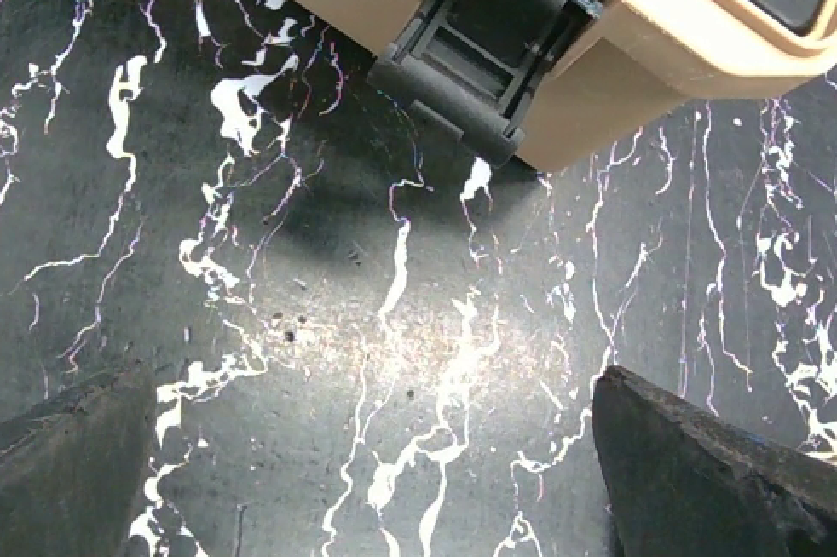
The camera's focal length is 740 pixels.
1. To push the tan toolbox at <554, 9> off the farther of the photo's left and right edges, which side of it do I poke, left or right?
right
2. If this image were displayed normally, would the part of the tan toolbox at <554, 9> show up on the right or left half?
right
